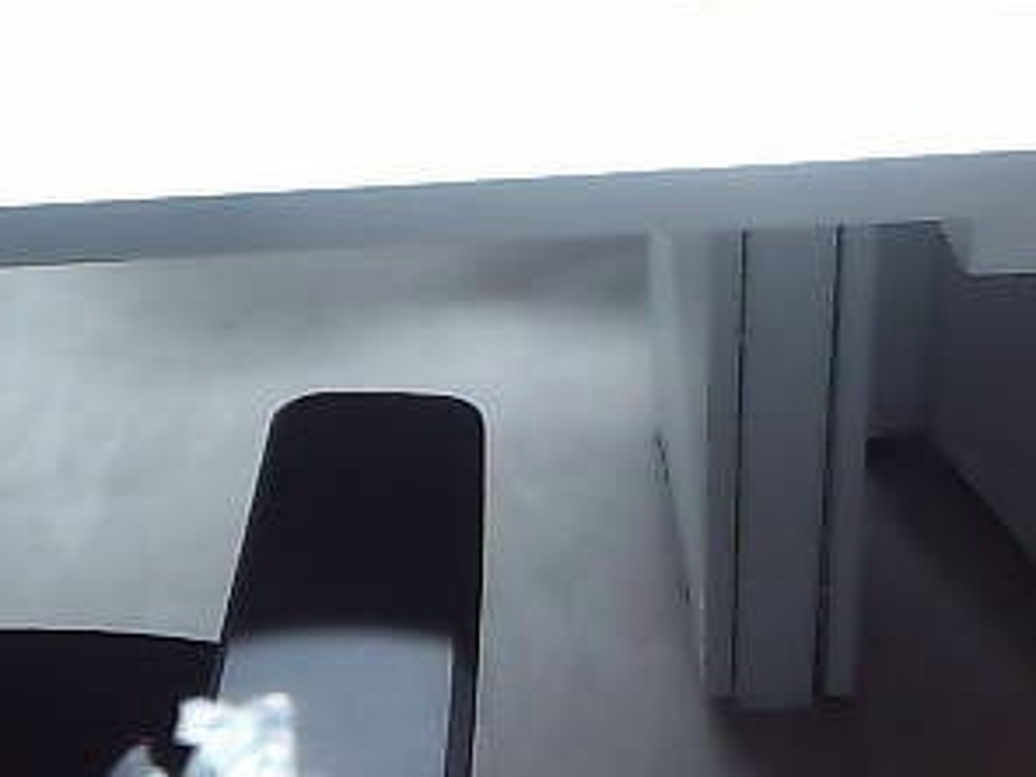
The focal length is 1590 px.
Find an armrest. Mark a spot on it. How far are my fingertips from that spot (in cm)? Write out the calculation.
Where the fingertips would meet: at (179, 775), depth ≈ 9.6 cm
Armrest: at (351, 617), depth ≈ 52.2 cm
Forward = object depth - fingertip depth = 52.2 - 9.6 = 42.6 cm
Right of the fingertips ≈ 1.7 cm
Down from the fingertips ≈ 11.4 cm
Distance = sqrt(forward^2 + right^2 + down^2) = sqrt(42.6^2 + 1.7^2 + 11.4^2) = 44.1 cm
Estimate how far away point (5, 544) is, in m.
1.557
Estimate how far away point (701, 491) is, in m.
1.265
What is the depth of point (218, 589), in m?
1.475
